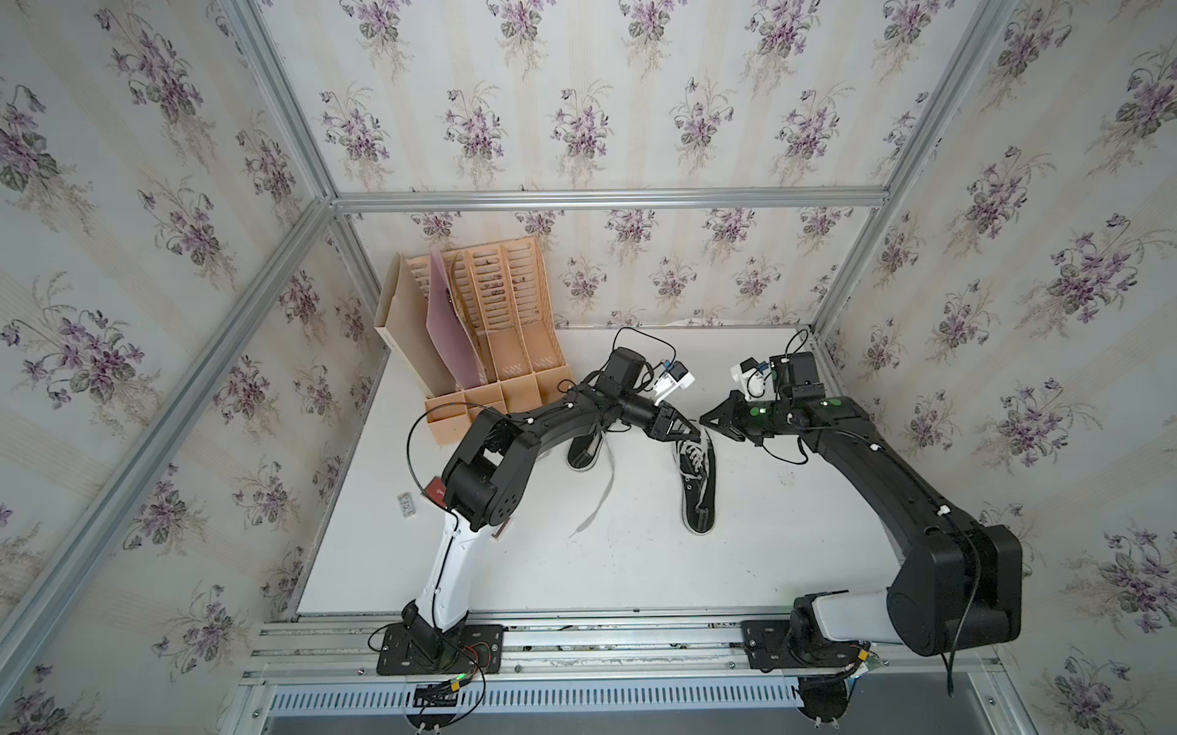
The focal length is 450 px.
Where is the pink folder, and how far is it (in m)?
(456, 345), 1.009 m
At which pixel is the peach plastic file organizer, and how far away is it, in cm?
(501, 288), 111.5 cm
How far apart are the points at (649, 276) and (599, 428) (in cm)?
54.8
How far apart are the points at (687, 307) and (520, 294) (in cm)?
45.3
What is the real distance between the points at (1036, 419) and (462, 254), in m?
1.084
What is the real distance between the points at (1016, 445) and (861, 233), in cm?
54.8
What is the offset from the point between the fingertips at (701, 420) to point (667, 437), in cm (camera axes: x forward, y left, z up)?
-2.1, 6.8, -2.8
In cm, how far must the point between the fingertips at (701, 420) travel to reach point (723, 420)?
9.7
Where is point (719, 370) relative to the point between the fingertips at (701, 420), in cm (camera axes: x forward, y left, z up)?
-1.4, -3.0, 9.3
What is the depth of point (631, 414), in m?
0.819
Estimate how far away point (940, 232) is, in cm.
86.5
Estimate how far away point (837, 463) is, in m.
0.569
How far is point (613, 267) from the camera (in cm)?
112.9
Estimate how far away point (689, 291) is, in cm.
119.3
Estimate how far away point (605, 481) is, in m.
0.945
